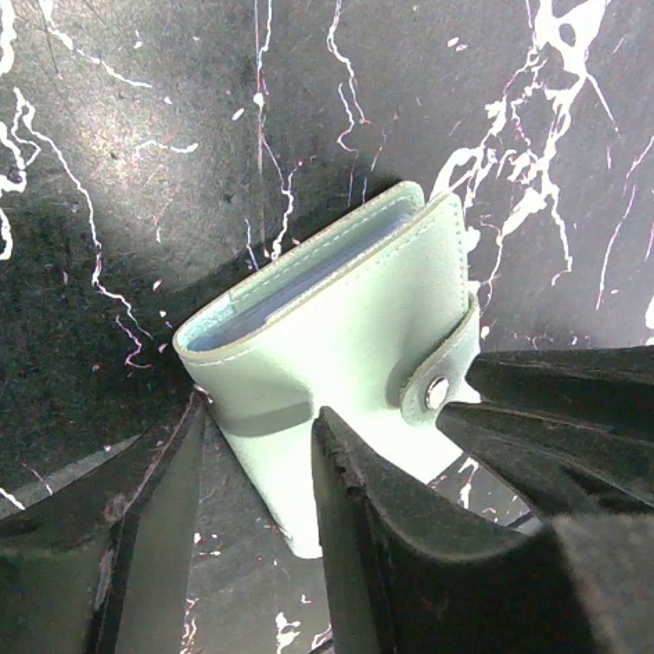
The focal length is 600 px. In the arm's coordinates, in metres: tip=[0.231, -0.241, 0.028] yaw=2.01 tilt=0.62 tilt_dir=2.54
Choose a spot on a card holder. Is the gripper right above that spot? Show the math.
Card holder: at (344, 329)
Where the gripper would land: (252, 409)
Gap right in the image ≈ 0.021 m
Gap up in the image ≈ 0.021 m
Image right, in the arm's axes = (cos(yaw), sin(yaw)) = (cos(2.01), sin(2.01)) = (-0.425, 0.905)
Image up, in the arm's axes = (-sin(yaw), cos(yaw)) = (-0.905, -0.425)
Move = gap right × image right + gap up × image up = 0.021 × (-0.425, 0.905) + 0.021 × (-0.905, -0.425) = (-0.028, 0.010) m
Goal = tip + move = (0.231, -0.241) + (-0.028, 0.010) = (0.203, -0.231) m
Length of the move = √((-0.028)² + 0.010²) = 0.030 m
Lined up (within 0.02 m)? 0.030 ≥ 0.02, so no
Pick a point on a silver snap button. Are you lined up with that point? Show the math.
Silver snap button: at (438, 388)
Where the gripper would land: (252, 409)
Gap right in the image ≈ 0.053 m
Gap up in the image ≈ -0.006 m, ignoring height (the point only appears above the landing spot because of the viewpoint)
Image right, in the arm's axes = (cos(yaw), sin(yaw)) = (cos(2.01), sin(2.01)) = (-0.425, 0.905)
Image up, in the arm's axes = (-sin(yaw), cos(yaw)) = (-0.905, -0.425)
Move = gap right × image right + gap up × image up = 0.053 × (-0.425, 0.905) + (-0.006) × (-0.905, -0.425) = (-0.017, 0.051) m
Goal = tip + move = (0.231, -0.241) + (-0.017, 0.051) = (0.214, -0.190) m
Length of the move = √((-0.017)² + 0.051²) = 0.054 m
Lined up (within 0.02 m)? 0.054 ≥ 0.02, so no
